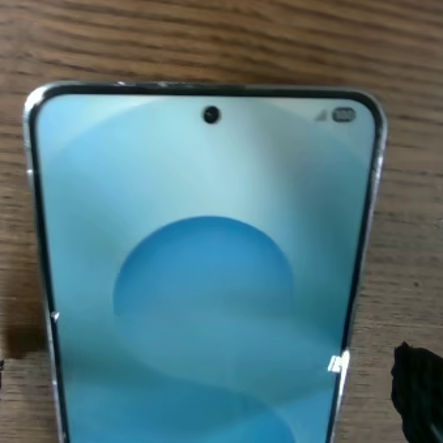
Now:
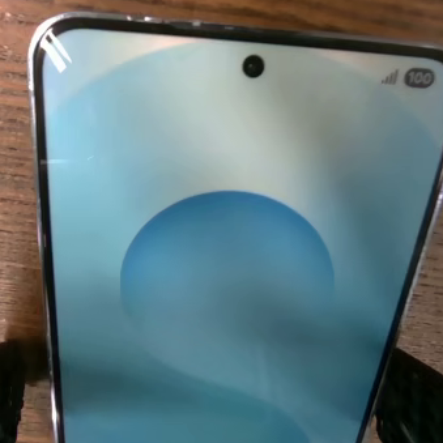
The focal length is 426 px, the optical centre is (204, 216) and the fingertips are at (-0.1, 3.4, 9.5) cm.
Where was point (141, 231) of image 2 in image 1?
[129, 256]
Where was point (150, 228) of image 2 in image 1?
[137, 252]
